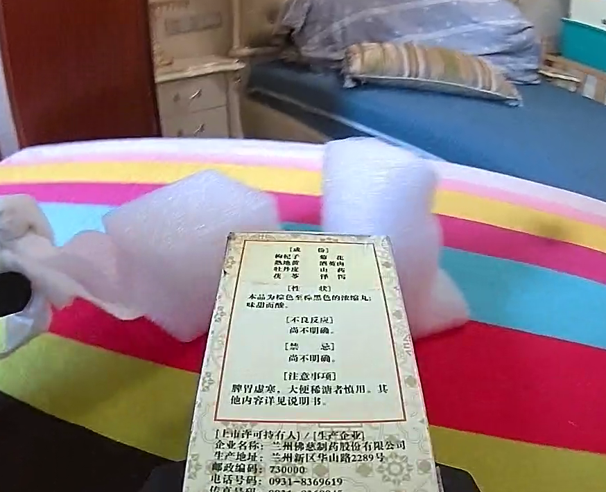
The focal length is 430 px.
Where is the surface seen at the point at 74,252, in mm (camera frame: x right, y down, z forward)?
(-90, -1, 153)

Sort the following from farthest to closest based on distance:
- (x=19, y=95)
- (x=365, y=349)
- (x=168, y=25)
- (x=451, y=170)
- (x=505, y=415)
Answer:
1. (x=168, y=25)
2. (x=19, y=95)
3. (x=451, y=170)
4. (x=505, y=415)
5. (x=365, y=349)

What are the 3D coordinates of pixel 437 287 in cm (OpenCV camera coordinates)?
(5.9, 1.7, 18.3)

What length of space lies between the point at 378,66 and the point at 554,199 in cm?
104.2

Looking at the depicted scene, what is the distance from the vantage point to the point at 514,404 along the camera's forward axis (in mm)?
156

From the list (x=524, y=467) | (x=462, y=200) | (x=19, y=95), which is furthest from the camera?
(x=19, y=95)

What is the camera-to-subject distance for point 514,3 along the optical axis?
2.31 meters

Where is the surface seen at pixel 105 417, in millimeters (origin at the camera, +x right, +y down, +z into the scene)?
(-83, 68, 153)

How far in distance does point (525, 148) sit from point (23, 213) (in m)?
0.94

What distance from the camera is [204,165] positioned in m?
0.37

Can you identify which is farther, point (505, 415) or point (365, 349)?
point (505, 415)

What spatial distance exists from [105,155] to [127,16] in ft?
1.21

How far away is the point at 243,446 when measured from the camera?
76mm

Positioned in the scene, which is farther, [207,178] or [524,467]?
[207,178]

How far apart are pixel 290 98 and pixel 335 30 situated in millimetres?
323

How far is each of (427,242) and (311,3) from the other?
163.3 centimetres

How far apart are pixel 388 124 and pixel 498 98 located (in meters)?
0.42

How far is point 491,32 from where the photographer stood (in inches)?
64.40

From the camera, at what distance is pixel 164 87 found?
58.08 inches

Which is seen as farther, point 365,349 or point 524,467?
point 524,467

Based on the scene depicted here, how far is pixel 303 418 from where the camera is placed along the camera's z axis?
81 millimetres

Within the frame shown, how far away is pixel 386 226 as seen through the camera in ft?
0.50

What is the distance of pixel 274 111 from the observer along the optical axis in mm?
1678
